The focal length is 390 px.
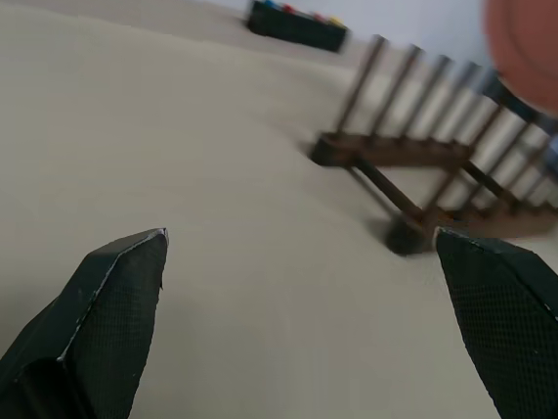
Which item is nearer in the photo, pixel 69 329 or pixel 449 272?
pixel 69 329

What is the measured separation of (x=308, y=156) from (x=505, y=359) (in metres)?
0.25

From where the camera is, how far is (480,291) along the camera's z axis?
0.08 metres

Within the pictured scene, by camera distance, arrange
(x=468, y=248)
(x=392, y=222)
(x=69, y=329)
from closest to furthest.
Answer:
(x=69, y=329) < (x=468, y=248) < (x=392, y=222)

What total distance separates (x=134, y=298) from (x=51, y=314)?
19 millimetres

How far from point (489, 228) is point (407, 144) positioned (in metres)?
0.11

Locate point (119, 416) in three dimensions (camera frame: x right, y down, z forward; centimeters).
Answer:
(-2.9, 3.8, 7.0)

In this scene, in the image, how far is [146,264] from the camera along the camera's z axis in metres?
0.09

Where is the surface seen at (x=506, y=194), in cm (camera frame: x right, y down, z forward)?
(18.6, -1.2, 31.9)

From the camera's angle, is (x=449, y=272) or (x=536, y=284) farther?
(x=449, y=272)

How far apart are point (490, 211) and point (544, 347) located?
0.27 meters

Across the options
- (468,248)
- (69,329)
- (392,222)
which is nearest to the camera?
(69,329)

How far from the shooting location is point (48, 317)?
0.06 metres

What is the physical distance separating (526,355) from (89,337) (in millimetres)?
75

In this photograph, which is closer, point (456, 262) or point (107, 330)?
point (107, 330)

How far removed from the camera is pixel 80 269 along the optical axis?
0.231ft

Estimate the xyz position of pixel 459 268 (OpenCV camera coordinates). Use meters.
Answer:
(0.043, 0.014, 0.093)

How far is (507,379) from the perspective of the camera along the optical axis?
74 mm

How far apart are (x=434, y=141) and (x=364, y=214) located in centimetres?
18.0

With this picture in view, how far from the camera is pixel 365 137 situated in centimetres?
34.0

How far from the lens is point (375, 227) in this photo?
263 mm

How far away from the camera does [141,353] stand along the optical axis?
0.08 m

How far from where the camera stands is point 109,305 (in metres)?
0.07
